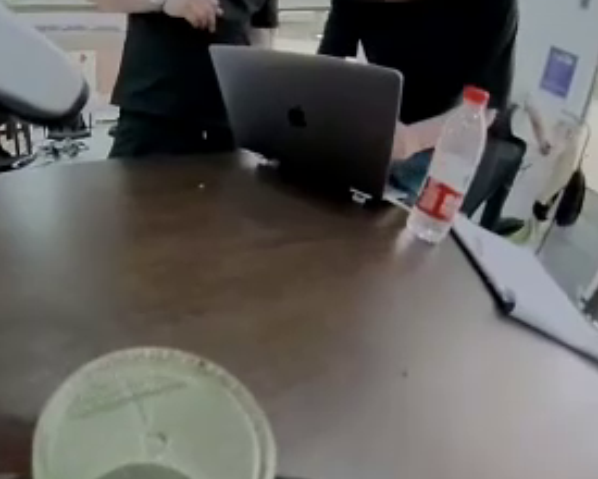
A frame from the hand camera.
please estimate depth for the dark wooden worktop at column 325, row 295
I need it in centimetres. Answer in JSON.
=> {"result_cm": 31.8}
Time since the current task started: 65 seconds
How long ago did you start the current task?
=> 65 seconds ago.
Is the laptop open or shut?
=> Open.
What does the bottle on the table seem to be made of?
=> It seems to be made of clear plastic.
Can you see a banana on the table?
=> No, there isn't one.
